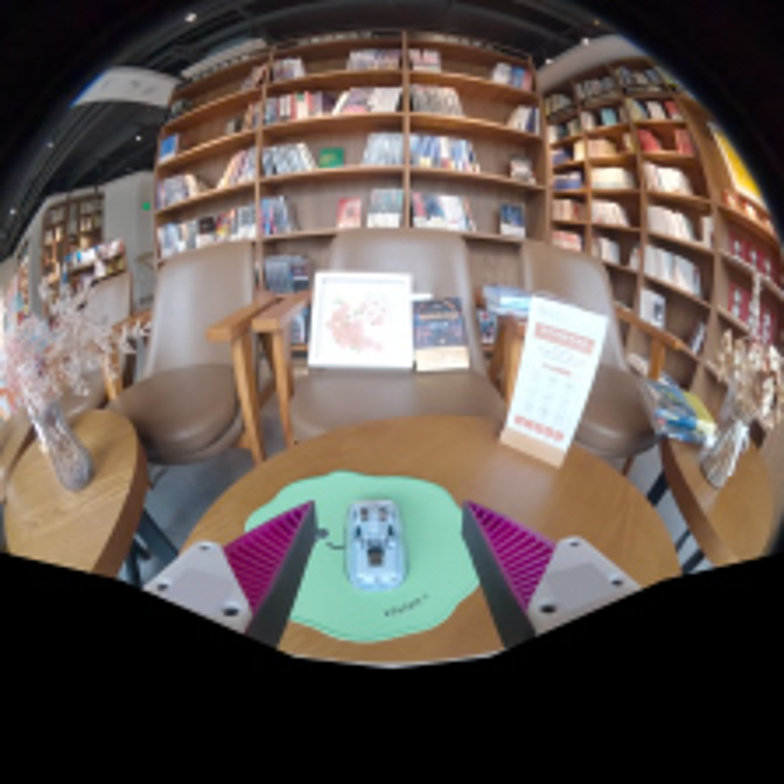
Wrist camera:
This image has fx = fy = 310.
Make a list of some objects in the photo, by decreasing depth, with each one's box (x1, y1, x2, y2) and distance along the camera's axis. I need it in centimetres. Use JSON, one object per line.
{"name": "green book", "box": [318, 147, 343, 168], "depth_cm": 147.9}
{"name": "white framed picture", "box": [308, 273, 413, 368], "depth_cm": 88.8}
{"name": "dark blue book", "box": [413, 298, 469, 371], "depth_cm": 88.7}
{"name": "brown leather armchair", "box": [290, 228, 504, 441], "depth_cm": 71.9}
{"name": "brown leather armchair", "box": [108, 242, 262, 466], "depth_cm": 71.2}
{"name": "brown leather armchair", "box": [522, 242, 682, 466], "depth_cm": 63.1}
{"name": "round wooden side table", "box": [182, 416, 679, 662], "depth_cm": 41.3}
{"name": "white sign with stand", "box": [500, 298, 606, 466], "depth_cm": 33.7}
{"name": "light blue toy car", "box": [346, 500, 406, 592], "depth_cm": 27.1}
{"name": "green placemat", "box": [245, 472, 480, 644], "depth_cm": 25.3}

